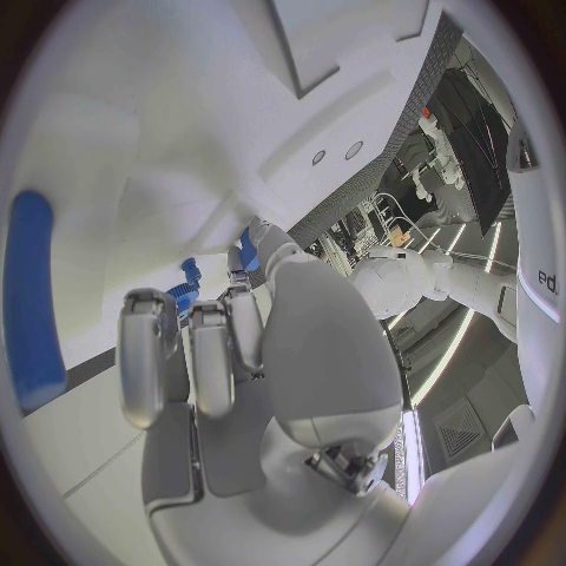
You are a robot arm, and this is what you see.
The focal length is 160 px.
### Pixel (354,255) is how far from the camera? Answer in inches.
About 28.3in.

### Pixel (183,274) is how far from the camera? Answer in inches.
About 5.6in.

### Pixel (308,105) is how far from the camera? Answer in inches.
About 2.6in.

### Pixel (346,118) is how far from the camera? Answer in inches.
About 3.3in.

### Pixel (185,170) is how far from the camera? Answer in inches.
About 2.4in.

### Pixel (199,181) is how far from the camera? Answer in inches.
About 2.8in.

